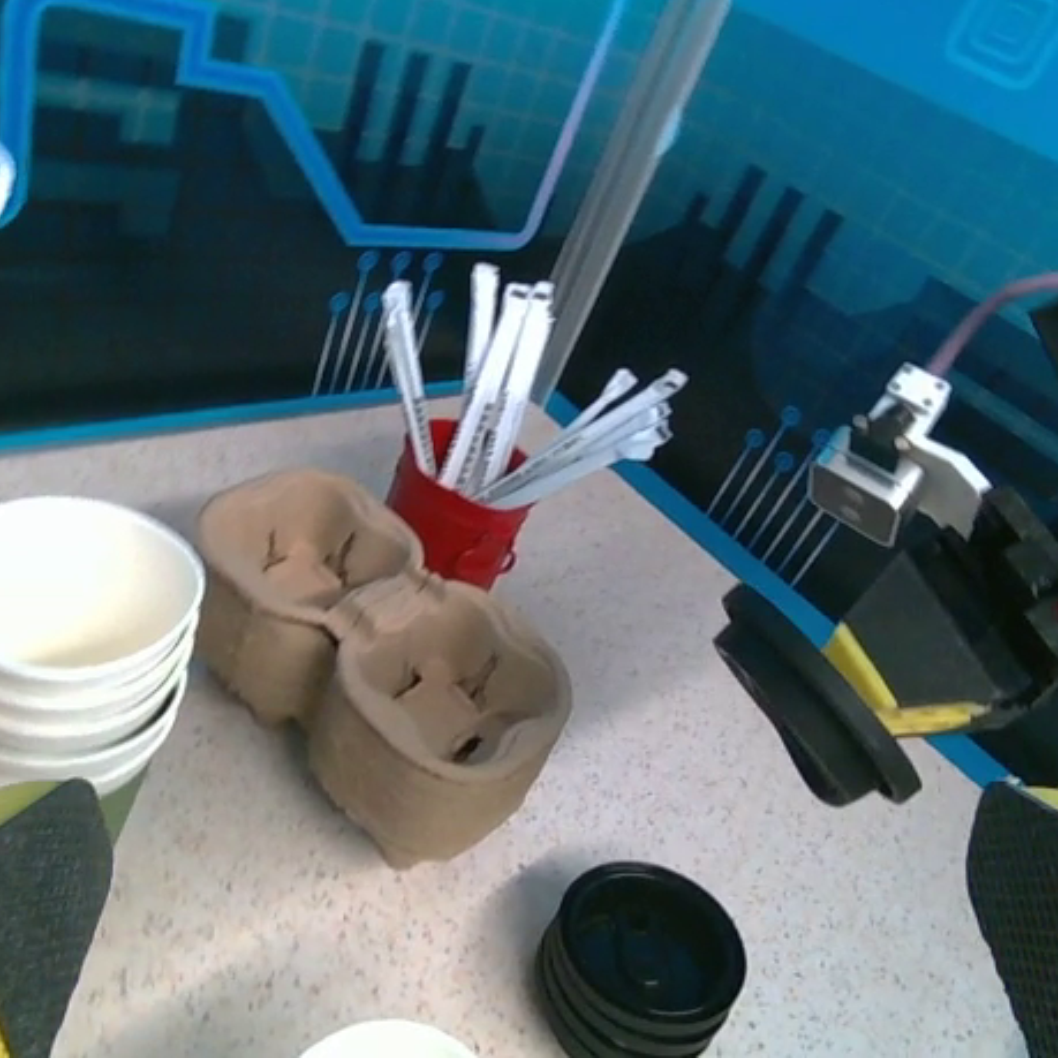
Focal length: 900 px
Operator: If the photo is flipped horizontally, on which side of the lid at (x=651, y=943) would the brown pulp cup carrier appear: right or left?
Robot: right
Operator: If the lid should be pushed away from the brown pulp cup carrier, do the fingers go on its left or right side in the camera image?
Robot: left
